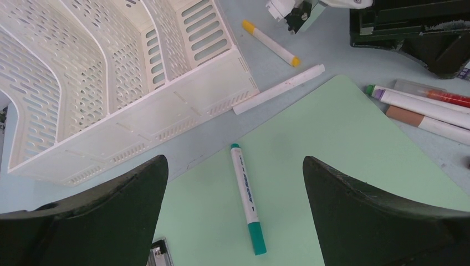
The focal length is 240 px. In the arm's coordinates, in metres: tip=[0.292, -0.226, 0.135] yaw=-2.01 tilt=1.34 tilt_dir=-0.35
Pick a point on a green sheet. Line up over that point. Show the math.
Green sheet: at (333, 127)
Going straight down, the gripper lands at: (275, 197)
Offset right in the image: about 0.071 m
Offset up in the image: about 0.070 m
Image right, in the arm's axes = (cos(yaw), sin(yaw)) = (cos(-2.01), sin(-2.01)) = (-0.425, -0.905)
Image up, in the arm's axes = (-sin(yaw), cos(yaw)) = (0.905, -0.425)
Move = offset right * image right + offset up * image up = 0.071 * (-0.425, -0.905) + 0.070 * (0.905, -0.425) = (0.033, -0.094) m
Goal = tip + move = (0.292, -0.226) + (0.033, -0.094) = (0.325, -0.320) m
Distance to move = sqrt(0.033^2 + (-0.094)^2) = 0.100 m
Lined up to begin with (within 0.02 m)? 0.100 >= 0.02, so no
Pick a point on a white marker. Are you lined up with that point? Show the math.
White marker: at (312, 72)
Going straight down, the gripper lands at: (275, 197)
Offset right in the image: about 0.059 m
Offset up in the image: about 0.142 m
Image right, in the arm's axes = (cos(yaw), sin(yaw)) = (cos(-2.01), sin(-2.01)) = (-0.425, -0.905)
Image up, in the arm's axes = (-sin(yaw), cos(yaw)) = (0.905, -0.425)
Move = offset right * image right + offset up * image up = 0.059 * (-0.425, -0.905) + 0.142 * (0.905, -0.425) = (0.103, -0.114) m
Goal = tip + move = (0.292, -0.226) + (0.103, -0.114) = (0.395, -0.340) m
Distance to move = sqrt(0.103^2 + (-0.114)^2) = 0.154 m
Lined up (within 0.02 m)? 0.154 >= 0.02, so no
